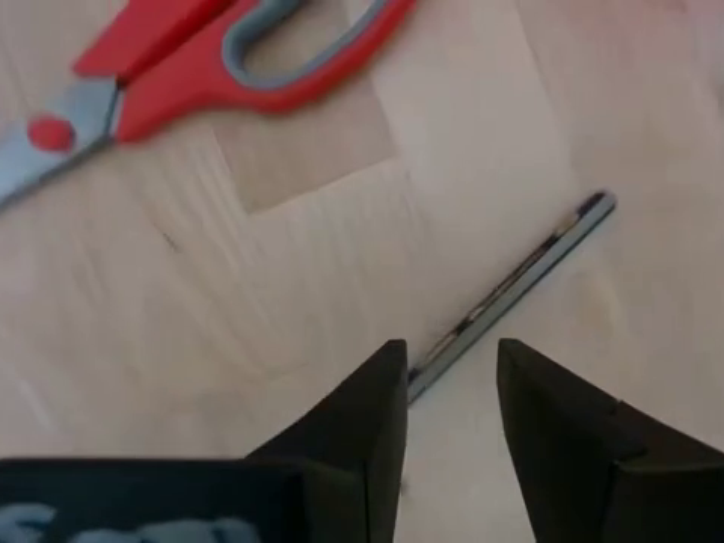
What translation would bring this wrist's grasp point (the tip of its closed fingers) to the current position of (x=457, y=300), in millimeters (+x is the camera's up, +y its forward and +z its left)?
(11, 33, -8)

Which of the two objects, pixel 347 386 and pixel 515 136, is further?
pixel 515 136

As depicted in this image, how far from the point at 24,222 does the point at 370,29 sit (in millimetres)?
112

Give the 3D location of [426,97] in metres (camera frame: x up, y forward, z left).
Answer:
(0.050, 0.139, -0.019)

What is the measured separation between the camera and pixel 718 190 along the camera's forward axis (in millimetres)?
135

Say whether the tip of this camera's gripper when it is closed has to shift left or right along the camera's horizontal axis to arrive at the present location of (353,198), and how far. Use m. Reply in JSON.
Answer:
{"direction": "left", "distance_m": 0.022}

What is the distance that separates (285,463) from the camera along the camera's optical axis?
36mm

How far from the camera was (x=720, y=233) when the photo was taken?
0.135 metres

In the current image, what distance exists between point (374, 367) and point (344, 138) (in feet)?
0.250

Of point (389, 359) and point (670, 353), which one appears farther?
point (670, 353)

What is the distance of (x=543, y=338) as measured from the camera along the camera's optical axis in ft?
0.460

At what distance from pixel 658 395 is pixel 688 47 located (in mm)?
103

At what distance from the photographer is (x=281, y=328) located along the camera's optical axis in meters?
0.145

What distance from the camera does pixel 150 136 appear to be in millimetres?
143

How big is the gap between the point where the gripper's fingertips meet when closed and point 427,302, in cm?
3.5

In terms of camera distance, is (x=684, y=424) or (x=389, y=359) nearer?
(x=389, y=359)

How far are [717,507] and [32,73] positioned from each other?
0.588 ft

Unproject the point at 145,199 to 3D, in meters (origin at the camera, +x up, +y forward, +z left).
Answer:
(0.020, 0.145, 0.062)

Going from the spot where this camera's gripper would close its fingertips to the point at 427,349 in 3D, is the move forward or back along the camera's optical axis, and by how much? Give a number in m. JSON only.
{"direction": "forward", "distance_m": 0.035}

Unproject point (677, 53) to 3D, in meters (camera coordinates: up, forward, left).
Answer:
(0.063, 0.134, -0.092)

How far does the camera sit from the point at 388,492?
0.246 ft

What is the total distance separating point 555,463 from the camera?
72 millimetres

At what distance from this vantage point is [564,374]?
83 millimetres

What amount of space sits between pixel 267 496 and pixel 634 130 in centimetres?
14.4
